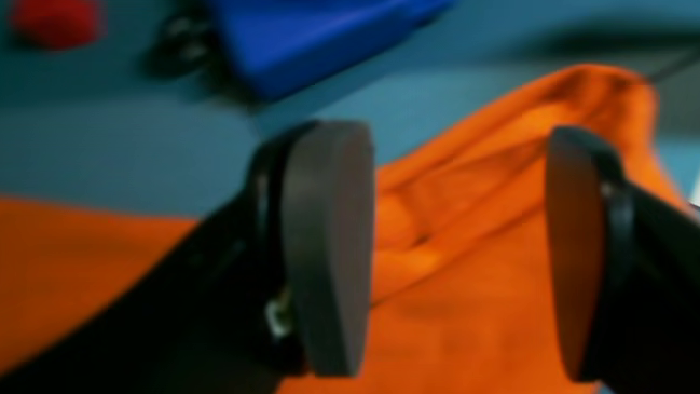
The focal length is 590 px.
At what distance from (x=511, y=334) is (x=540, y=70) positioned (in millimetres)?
142

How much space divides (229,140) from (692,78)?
0.255 m

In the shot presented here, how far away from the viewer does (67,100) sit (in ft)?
1.302

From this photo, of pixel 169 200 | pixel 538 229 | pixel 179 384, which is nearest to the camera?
pixel 179 384

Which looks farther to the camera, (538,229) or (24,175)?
(24,175)

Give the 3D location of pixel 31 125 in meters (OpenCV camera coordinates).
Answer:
(-0.189, -0.043, 0.397)

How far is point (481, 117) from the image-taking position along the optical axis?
1.012ft

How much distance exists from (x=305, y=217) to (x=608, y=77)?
0.857 feet

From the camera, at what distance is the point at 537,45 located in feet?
1.032

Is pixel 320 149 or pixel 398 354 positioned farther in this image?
pixel 398 354

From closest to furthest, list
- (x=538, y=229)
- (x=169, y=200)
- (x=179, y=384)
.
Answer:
(x=179, y=384) < (x=538, y=229) < (x=169, y=200)

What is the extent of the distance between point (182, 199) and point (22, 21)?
155mm

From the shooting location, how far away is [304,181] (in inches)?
3.44

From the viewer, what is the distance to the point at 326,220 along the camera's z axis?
8.6 centimetres

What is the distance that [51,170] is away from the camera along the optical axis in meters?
0.381

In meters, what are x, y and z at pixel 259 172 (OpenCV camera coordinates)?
(-0.013, -0.004, 0.091)

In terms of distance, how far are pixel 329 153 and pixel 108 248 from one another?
0.290 meters

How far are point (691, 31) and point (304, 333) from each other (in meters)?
0.296

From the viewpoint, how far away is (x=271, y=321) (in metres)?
0.092

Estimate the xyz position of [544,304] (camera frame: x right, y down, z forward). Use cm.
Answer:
(9.1, 5.1, 26.6)

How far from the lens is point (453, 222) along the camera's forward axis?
0.293 meters

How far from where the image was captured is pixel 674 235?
73mm

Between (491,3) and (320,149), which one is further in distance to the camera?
(491,3)
